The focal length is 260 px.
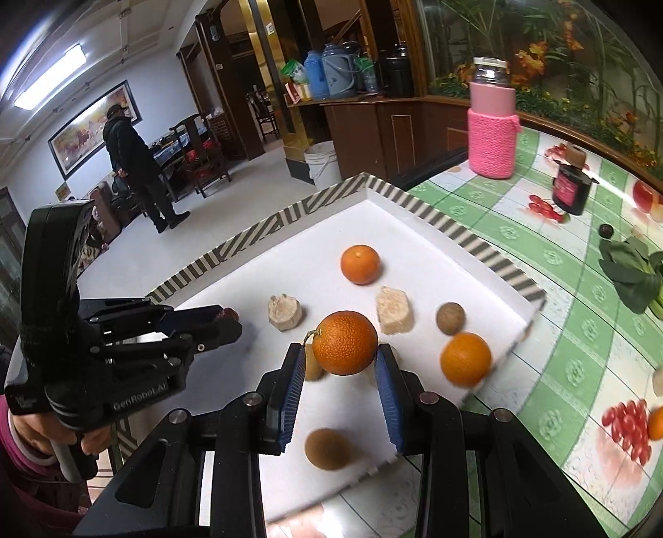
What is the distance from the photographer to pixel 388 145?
1216 millimetres

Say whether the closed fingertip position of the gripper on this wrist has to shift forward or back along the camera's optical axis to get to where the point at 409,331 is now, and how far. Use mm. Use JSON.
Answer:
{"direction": "forward", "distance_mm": 47}

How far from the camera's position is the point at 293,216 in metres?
0.247

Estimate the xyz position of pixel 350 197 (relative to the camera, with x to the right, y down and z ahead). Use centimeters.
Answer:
(1.4, -9.7, 27.2)

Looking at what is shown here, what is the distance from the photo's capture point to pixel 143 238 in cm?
236.3

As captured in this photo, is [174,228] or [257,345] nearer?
[257,345]

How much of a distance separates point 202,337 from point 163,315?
0.138 feet

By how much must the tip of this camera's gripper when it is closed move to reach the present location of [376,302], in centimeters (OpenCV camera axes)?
(2.6, -2.4, 5.2)

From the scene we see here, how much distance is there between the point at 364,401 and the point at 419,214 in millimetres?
169

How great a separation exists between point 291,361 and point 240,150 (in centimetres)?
380.9

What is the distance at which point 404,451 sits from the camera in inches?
2.51

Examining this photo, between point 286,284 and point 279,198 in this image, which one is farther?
point 279,198

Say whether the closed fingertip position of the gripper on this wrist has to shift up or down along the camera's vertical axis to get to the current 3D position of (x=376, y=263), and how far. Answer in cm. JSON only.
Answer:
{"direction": "up", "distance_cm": 5.3}

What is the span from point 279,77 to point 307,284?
1.980m

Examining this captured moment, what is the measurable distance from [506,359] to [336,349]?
13.2 cm

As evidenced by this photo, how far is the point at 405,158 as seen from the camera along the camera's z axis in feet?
4.152

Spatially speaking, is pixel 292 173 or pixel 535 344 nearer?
pixel 535 344

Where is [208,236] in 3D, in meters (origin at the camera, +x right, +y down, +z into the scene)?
(-1.071, -0.402, 1.880)

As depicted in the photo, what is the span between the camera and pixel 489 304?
176mm

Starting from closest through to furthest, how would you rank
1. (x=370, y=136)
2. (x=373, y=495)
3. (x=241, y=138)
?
(x=373, y=495), (x=370, y=136), (x=241, y=138)

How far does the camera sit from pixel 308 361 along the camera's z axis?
0.518 feet

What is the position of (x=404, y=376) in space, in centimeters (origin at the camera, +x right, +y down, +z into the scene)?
(2.5, 3.5, 9.1)

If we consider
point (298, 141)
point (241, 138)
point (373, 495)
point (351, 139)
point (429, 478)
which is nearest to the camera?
point (429, 478)

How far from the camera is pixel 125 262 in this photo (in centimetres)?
211.0

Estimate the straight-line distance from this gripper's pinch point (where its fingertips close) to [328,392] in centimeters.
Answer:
4.6

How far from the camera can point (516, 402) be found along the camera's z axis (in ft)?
0.416

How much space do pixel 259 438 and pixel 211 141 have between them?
10.931ft
